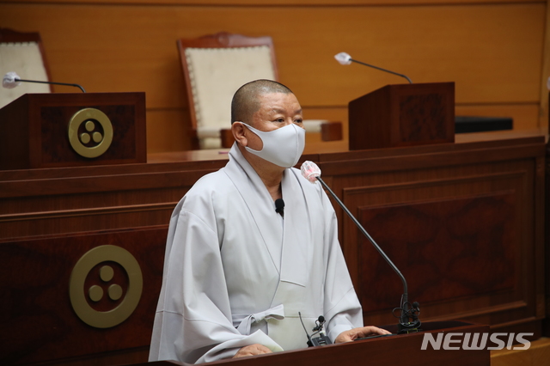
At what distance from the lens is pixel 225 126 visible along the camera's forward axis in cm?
845

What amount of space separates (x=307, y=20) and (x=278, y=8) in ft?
0.81

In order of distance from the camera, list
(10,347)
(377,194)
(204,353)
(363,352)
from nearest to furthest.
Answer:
(363,352) < (204,353) < (10,347) < (377,194)

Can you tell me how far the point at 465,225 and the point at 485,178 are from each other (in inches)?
10.1

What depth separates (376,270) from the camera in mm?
5695

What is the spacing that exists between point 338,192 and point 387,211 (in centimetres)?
28

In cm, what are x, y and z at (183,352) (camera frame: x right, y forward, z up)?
(-24, 343, -44)

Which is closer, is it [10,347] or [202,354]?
[202,354]

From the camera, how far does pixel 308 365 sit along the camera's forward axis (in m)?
2.76

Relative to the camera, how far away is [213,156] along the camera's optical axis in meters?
5.68

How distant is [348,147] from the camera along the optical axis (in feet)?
21.4

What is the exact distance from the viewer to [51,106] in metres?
4.61

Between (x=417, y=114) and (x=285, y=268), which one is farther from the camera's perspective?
(x=417, y=114)

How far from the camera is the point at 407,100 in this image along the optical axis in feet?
19.1

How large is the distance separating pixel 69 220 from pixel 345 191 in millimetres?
1372

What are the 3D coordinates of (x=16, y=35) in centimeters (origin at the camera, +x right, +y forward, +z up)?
(-155, 785, 88)

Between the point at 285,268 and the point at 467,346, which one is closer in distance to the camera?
the point at 467,346

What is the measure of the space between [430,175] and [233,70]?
3090mm

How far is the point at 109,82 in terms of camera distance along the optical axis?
28.9 feet

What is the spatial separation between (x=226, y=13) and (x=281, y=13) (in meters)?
0.52

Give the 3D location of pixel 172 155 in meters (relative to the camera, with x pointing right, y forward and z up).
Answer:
(-0.48, 6.14, 0.13)

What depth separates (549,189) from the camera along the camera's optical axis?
6.36 metres

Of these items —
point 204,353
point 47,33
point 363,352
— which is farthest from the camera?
point 47,33
